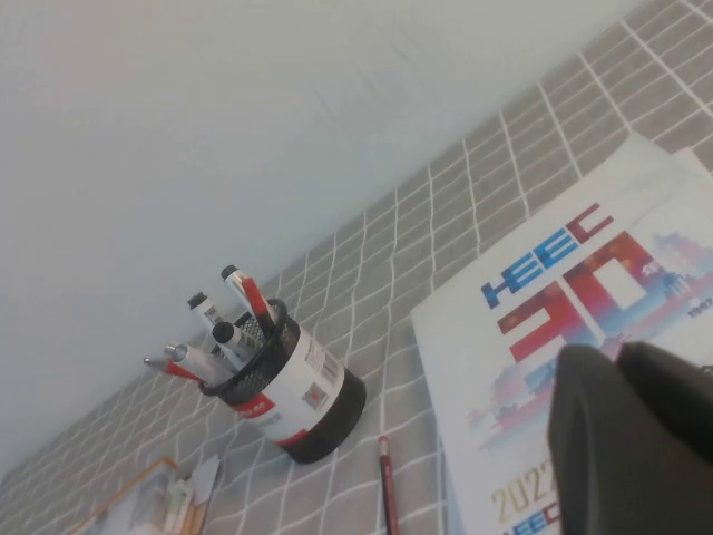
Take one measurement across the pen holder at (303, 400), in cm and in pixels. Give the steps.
Physical size ≈ 7.8 cm
Opposite edges: (256, 426), (317, 343)
Size in the image = √((317 - 256)² + (426 - 343)²) = 103 px
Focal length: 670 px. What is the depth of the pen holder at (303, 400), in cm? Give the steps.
Depth = focal length × physical size / size in the image = 670 × 7.8 / 103 = 50.7 cm
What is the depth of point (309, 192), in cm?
83.2
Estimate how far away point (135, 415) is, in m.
0.894
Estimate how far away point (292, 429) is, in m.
0.504
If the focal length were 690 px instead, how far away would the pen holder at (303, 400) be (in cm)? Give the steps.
Depth = focal length × physical size / size in the image = 690 × 7.8 / 103 = 52.3 cm
